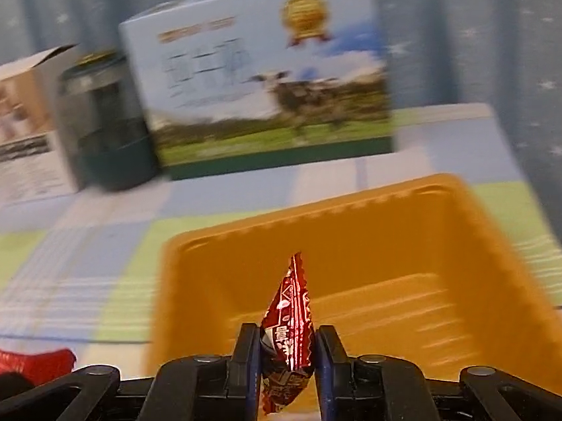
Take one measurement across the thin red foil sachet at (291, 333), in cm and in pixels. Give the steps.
Real span: about 1.3 cm
Edge pixels: (262, 333), (313, 333)
Span in the image = 313 - 262 = 51 px
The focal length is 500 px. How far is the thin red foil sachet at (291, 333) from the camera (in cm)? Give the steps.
Distance from the camera = focal length * real span / span in the image = 500 * 1.3 / 51 = 12.7 cm
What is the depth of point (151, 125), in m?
0.568
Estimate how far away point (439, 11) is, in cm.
63.9
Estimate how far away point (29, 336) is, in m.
0.398
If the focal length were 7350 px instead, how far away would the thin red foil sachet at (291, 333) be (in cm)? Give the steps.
Distance from the camera = focal length * real span / span in the image = 7350 * 1.3 / 51 = 187.4 cm
